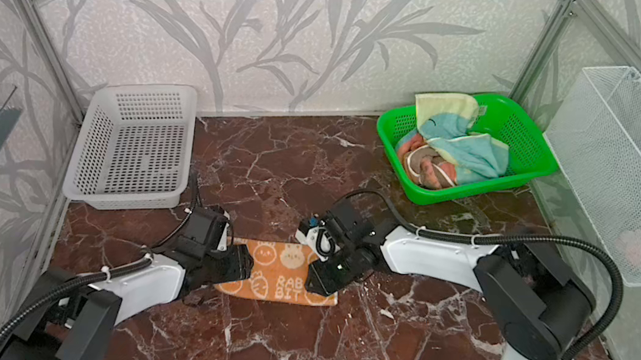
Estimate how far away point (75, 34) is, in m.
1.076
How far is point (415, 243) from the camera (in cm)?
62.6
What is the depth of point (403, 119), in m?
1.137
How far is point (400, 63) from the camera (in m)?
1.167
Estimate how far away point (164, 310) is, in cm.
89.7
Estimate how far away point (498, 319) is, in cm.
51.6
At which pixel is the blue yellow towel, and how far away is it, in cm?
(445, 120), 113.8 cm
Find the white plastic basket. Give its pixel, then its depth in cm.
(133, 150), 115.6 cm
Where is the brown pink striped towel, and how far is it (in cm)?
(429, 165), 103.9 cm
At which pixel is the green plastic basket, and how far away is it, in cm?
(529, 157), 109.5 cm
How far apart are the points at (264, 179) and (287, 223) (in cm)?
13.8
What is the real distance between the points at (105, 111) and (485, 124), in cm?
99.7
